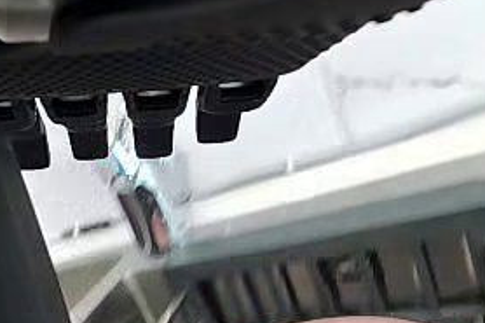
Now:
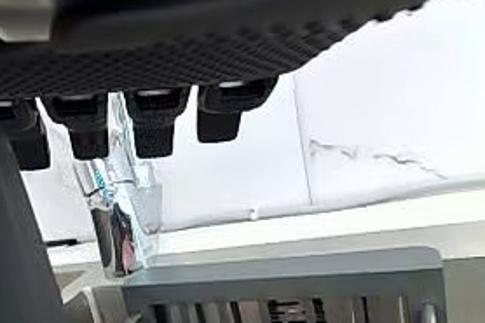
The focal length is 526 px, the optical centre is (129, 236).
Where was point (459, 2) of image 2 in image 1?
out of view
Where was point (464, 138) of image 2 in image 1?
out of view
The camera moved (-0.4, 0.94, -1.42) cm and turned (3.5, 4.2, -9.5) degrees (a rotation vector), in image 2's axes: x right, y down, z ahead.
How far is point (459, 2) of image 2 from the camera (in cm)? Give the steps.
Same point in image 1: out of view, so can't triangulate
Depth ~ 37.8 cm
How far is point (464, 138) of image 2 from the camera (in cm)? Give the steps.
Same point in image 1: out of view, so can't triangulate
Depth ~ 40.1 cm
